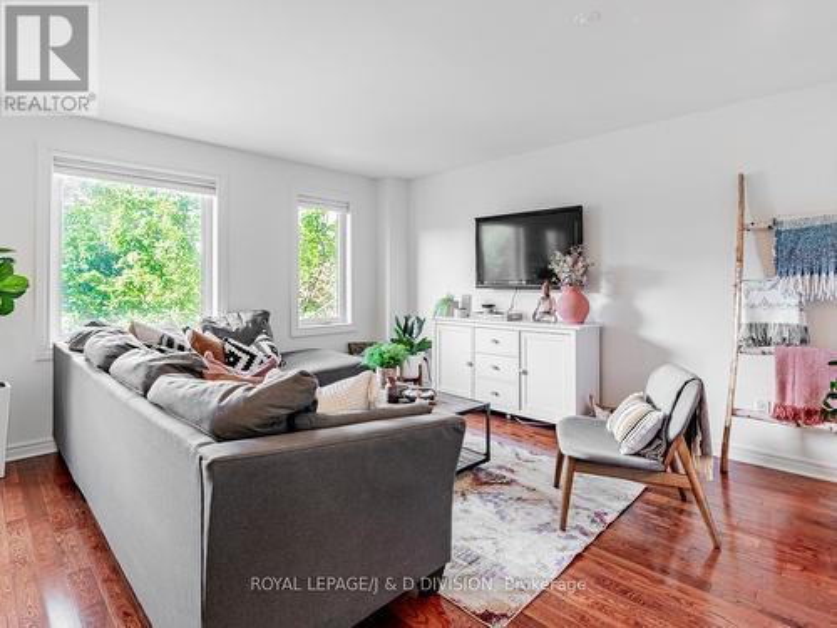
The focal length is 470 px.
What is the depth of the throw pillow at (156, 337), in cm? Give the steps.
Edges: (128, 331), (188, 342)
Physical span ~ 37.8 cm
Apparent span = sqrt((188 - 128)**2 + (342 - 331)**2) = 61 px
Distance from the camera = focal length * physical span / apparent span = 470 * 37.8 / 61 = 291.2 cm
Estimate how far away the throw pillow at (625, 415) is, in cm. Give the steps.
Edges: (644, 395), (609, 432)
Physical span ~ 25.5 cm
Apparent span = sqrt((644 - 609)**2 + (432 - 395)**2) = 51 px
Distance from the camera = focal length * physical span / apparent span = 470 * 25.5 / 51 = 235.0 cm
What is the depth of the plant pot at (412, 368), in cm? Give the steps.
Edges: (412, 354), (412, 380)
Physical span ~ 22.4 cm
Apparent span = 380 - 354 = 26 px
Distance from the camera = focal length * physical span / apparent span = 470 * 22.4 / 26 = 404.9 cm
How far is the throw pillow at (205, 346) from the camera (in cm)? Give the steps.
Edges: (187, 337), (224, 350)
Physical span ~ 27.5 cm
Apparent span = sqrt((224 - 187)**2 + (350 - 337)**2) = 39 px
Distance from the camera = focal length * physical span / apparent span = 470 * 27.5 / 39 = 331.4 cm
